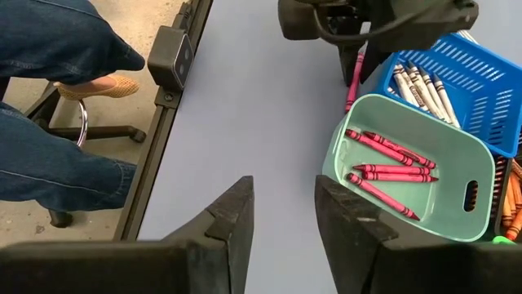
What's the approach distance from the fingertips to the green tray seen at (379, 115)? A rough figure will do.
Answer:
0.18 meters.
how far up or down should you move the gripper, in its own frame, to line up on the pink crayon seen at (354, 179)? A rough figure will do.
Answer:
Down by 0.08 meters.
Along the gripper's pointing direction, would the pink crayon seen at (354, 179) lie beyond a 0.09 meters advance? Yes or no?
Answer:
Yes.
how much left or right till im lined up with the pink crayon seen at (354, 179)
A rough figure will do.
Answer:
Right by 0.09 meters.
